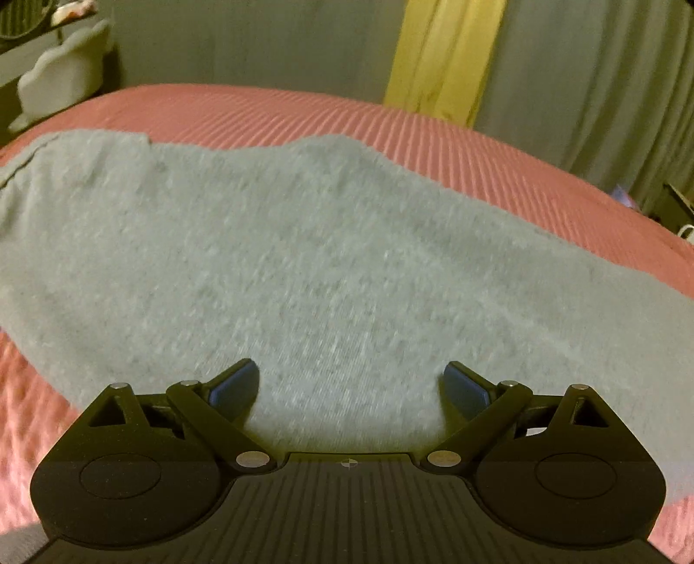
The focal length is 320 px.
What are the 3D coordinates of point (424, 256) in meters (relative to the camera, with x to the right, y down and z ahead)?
(0.049, -0.023, 0.204)

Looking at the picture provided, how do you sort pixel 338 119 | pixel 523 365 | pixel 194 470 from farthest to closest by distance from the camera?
pixel 338 119, pixel 523 365, pixel 194 470

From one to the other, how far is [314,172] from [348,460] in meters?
0.22

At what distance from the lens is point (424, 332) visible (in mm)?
167

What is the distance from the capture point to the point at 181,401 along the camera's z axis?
0.08m

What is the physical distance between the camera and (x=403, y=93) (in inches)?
40.35

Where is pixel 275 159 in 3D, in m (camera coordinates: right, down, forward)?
(-0.060, -0.109, 0.247)

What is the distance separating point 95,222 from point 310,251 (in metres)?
0.16

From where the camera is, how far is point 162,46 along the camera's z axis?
35.92 inches

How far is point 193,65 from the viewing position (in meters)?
0.99

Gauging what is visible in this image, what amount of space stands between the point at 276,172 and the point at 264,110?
0.16 m

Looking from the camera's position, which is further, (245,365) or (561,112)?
(561,112)

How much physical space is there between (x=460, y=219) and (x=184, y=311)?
0.19 meters

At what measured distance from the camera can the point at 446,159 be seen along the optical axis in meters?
0.32

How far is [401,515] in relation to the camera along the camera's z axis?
4.7cm

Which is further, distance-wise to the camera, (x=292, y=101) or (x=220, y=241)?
(x=292, y=101)

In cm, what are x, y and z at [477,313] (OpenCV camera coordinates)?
(7.6, 1.2, 18.1)

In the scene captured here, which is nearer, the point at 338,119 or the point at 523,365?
the point at 523,365

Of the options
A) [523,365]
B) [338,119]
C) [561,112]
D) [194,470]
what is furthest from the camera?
[561,112]

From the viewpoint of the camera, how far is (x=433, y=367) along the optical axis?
0.506 feet

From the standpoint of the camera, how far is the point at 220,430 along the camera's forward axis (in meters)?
0.07

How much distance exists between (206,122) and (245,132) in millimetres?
62
